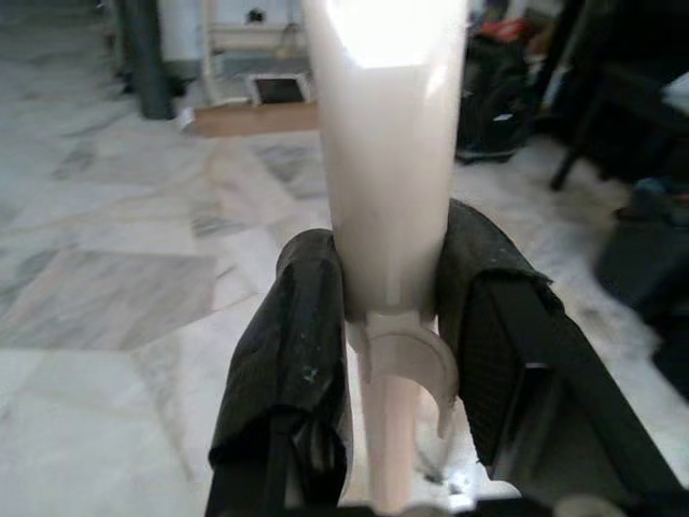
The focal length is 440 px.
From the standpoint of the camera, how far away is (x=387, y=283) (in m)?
0.080

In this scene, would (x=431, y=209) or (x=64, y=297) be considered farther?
(x=64, y=297)

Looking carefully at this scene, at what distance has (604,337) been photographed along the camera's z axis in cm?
106.7

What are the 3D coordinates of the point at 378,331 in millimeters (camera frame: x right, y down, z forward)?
(6, 15, 81)

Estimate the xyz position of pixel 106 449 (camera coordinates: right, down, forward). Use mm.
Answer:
(-437, 357, 788)

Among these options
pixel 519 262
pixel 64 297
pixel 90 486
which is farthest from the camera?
pixel 64 297

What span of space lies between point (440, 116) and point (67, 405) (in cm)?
98.9

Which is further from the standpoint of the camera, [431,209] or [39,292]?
[39,292]

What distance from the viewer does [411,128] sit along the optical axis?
6.5 cm

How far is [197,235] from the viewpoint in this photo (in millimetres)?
1193

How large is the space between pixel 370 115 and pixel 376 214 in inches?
0.65

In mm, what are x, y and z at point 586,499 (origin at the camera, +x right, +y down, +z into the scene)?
(45, 46, 82)

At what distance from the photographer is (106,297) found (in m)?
1.003

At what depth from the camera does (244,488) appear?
0.265ft

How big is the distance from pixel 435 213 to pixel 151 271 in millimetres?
1120

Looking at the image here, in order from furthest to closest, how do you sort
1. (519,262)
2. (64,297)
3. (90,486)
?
(64,297), (90,486), (519,262)

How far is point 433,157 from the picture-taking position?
0.069m

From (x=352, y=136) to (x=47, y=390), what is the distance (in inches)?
39.71

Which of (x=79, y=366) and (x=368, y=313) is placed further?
(x=79, y=366)

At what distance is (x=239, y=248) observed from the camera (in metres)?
1.172

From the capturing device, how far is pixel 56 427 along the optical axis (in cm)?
80.6

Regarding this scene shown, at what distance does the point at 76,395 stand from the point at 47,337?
16.2 centimetres

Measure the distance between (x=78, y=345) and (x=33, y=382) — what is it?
0.098 m
